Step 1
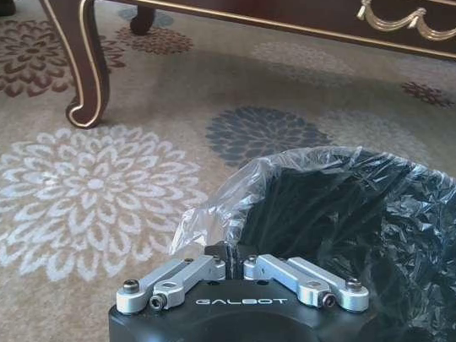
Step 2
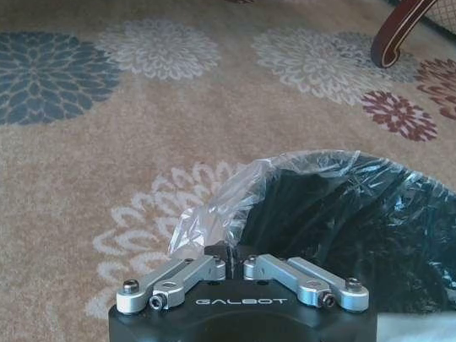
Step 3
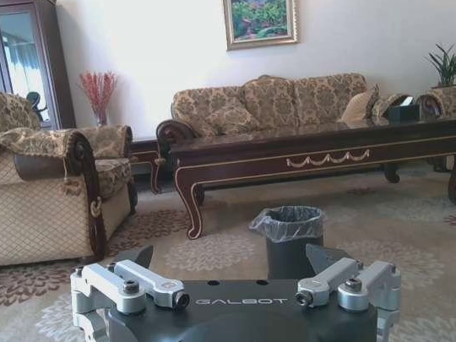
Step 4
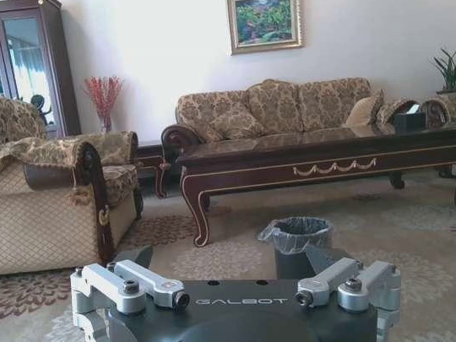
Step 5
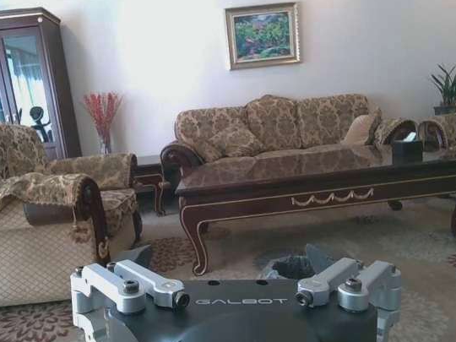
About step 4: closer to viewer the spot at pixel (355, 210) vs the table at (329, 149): The table at (329, 149)
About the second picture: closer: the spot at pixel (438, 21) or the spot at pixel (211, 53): The spot at pixel (211, 53)
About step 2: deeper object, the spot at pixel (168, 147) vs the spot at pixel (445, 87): The spot at pixel (445, 87)
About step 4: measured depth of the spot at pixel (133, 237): 207.7 cm
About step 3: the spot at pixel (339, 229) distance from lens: 175.1 cm
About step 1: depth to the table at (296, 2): 63.2 cm
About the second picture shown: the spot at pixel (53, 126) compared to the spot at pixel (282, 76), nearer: The spot at pixel (53, 126)
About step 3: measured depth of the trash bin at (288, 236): 116.5 cm
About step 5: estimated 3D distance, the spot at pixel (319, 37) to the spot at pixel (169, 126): 192.8 cm
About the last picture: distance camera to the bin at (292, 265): 137.9 cm
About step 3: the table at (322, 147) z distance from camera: 179.8 cm
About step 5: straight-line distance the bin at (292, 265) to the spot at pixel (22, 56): 327.3 cm
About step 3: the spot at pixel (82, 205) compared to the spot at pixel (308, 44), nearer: The spot at pixel (82, 205)
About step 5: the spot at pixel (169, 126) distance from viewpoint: 375.0 cm
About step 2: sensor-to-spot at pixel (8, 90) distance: 66.6 cm
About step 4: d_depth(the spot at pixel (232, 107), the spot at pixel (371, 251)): 185.3 cm
